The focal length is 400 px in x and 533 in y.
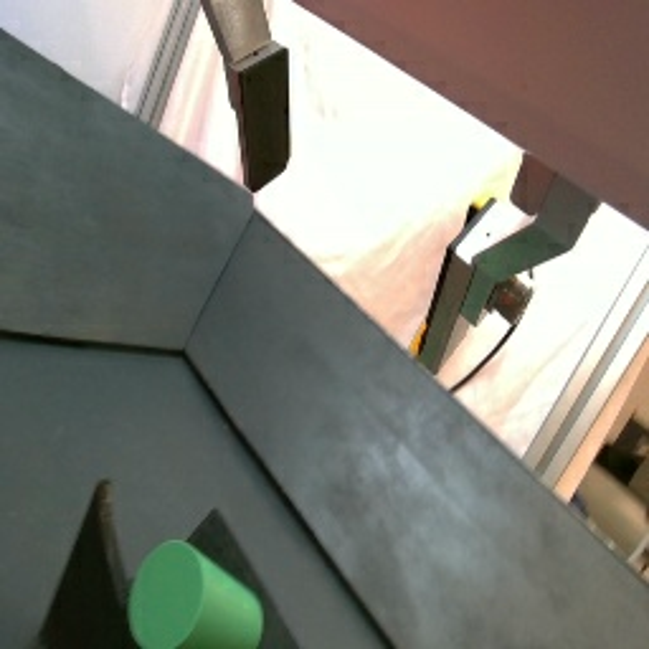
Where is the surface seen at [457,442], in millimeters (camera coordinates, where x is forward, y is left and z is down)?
(427, -152, 93)

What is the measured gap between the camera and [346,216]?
0.63 metres

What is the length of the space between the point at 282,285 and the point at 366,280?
135mm

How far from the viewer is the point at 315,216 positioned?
2.169 feet

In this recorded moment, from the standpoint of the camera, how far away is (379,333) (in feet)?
1.65

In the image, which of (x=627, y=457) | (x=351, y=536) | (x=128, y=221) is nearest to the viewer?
(x=351, y=536)

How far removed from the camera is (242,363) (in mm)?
477

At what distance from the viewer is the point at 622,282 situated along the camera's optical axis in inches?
18.26

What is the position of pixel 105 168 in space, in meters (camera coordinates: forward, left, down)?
(0.419, 0.225, -0.127)

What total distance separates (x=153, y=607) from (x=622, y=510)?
2379 millimetres

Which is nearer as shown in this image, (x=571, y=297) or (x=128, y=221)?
(x=128, y=221)

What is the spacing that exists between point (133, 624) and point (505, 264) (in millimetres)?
171

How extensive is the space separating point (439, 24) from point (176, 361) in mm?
455

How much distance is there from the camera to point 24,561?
0.725 ft

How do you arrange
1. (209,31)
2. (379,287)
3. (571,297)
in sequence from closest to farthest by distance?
(571,297)
(379,287)
(209,31)

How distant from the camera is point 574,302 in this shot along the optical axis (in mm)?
486

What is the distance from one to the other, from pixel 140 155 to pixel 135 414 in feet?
0.77

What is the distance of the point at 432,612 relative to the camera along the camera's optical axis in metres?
0.34

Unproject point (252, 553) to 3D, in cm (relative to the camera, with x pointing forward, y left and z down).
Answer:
(32.6, 5.3, 14.0)

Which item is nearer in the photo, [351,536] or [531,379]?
[351,536]

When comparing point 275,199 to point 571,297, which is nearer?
point 571,297

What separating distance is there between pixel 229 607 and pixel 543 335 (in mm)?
460

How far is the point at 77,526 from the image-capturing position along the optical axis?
0.833ft
